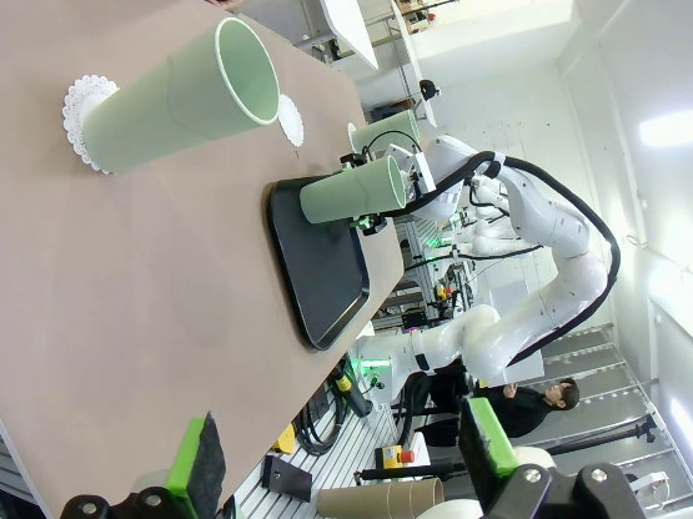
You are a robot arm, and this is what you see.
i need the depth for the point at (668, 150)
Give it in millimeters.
About 2812 mm

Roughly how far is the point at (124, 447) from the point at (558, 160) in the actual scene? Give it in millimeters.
About 5315 mm

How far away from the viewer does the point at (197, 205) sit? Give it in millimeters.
About 477 mm

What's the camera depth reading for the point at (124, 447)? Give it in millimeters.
About 313 mm

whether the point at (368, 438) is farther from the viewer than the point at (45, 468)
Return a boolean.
True

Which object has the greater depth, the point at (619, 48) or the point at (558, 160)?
The point at (558, 160)

